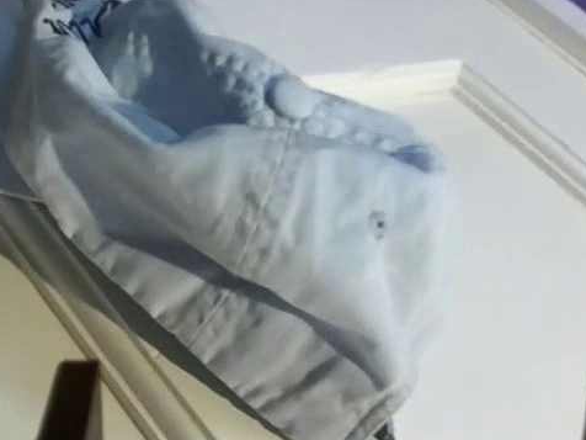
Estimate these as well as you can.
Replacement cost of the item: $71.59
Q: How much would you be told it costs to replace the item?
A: Replacing the item costs $71.59.
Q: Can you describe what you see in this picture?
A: A pale, crumpled fabric hat lies on a white panelled surface with raised molding, and a dark object pokes in at the lower left.
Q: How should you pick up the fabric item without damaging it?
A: Pinch a fold of the fabric gently and lift slowly so it doesn't snag or stretch.
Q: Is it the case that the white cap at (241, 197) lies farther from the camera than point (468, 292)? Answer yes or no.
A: No.
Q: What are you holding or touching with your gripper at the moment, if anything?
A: I don't appear to be holding or touching anything.
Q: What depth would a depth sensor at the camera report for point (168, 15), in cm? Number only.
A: 32.5
